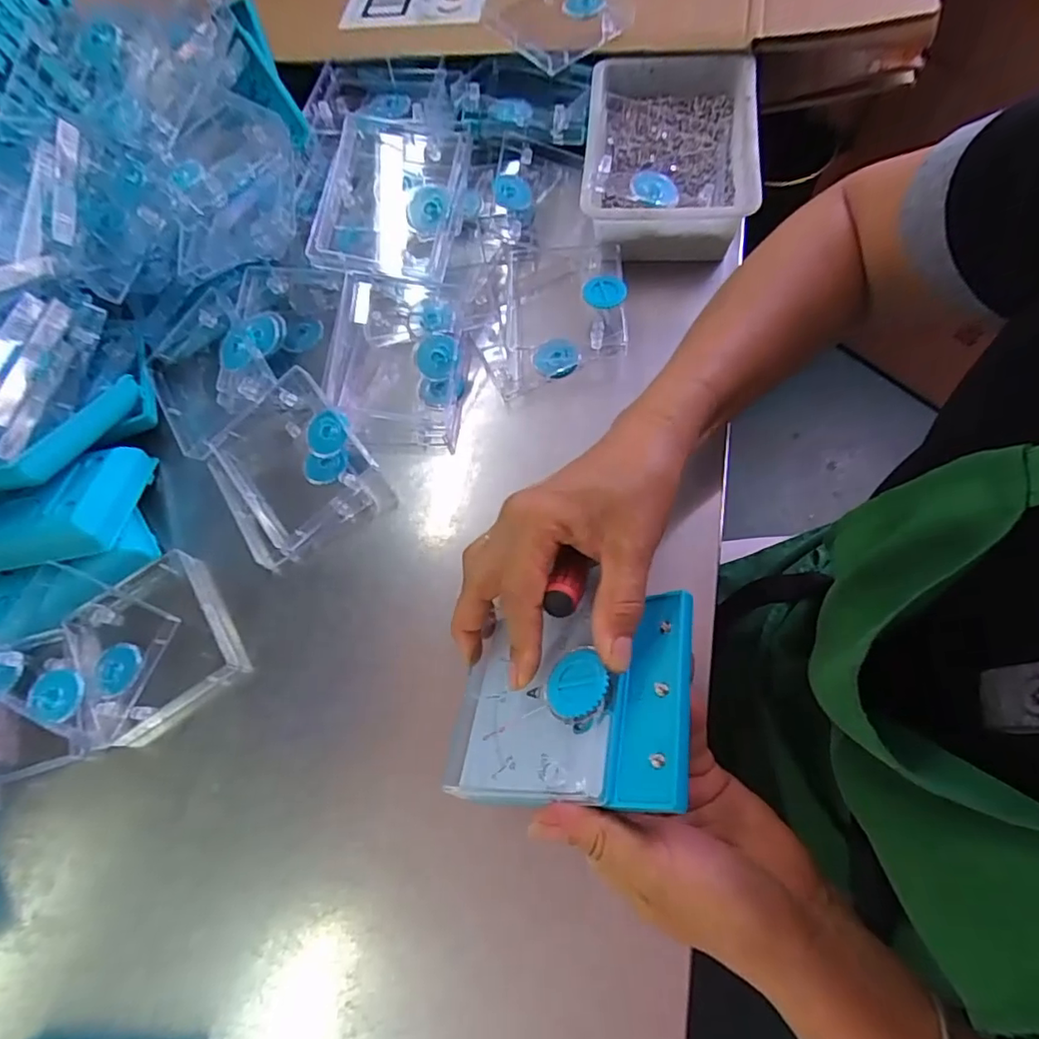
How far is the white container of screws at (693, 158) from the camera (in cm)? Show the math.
Opposite edges: (671, 57), (671, 262)
True span ≈ 15.9 cm
Apparent span = 262 - 57 = 205 px
Focal length ≈ 570 px
Distance from the camera = focal length × true span / apparent span = 570 × 15.9 / 205 = 44.2 cm
